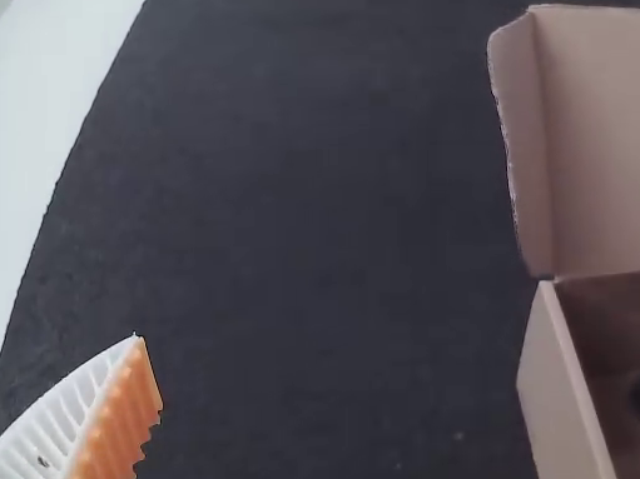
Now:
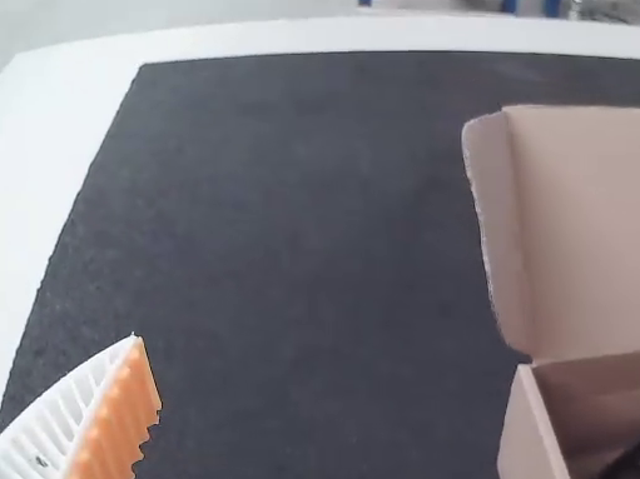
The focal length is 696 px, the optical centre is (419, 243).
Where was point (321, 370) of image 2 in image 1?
[334, 288]
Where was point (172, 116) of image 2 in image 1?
[183, 36]
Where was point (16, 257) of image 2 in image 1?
[23, 185]
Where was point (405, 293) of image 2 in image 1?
[422, 206]
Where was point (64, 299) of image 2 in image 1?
[70, 225]
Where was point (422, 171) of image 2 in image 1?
[440, 83]
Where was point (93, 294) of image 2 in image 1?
[100, 218]
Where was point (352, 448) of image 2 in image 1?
[366, 369]
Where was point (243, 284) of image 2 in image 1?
[255, 200]
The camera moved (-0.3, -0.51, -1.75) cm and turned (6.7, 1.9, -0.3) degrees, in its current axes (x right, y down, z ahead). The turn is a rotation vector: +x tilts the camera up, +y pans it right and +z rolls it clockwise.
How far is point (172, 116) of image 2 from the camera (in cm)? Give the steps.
Same point in image 1: (183, 36)
Lens distortion: too large to triangulate
Estimated depth ~ 66.0 cm
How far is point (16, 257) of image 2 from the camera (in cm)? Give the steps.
Same point in image 1: (23, 185)
Lens distortion: too large to triangulate
Estimated depth ~ 48.3 cm
